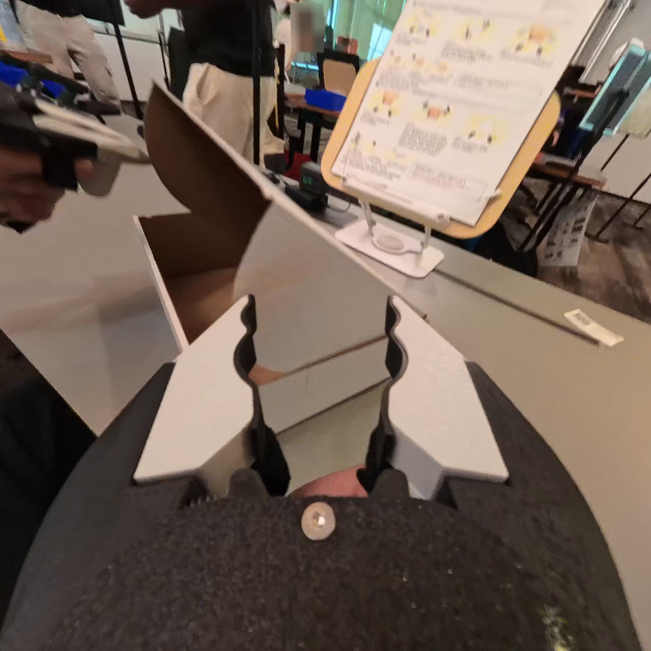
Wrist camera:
[INFO] the spot at pixel (85, 227) or the spot at pixel (169, 16) farther away: The spot at pixel (169, 16).
[INFO] farther of the spot at pixel (560, 350) and the spot at pixel (57, 414): The spot at pixel (560, 350).
[INFO] the spot at pixel (85, 227) distance from the spot at pixel (560, 350): 85.3 centimeters.
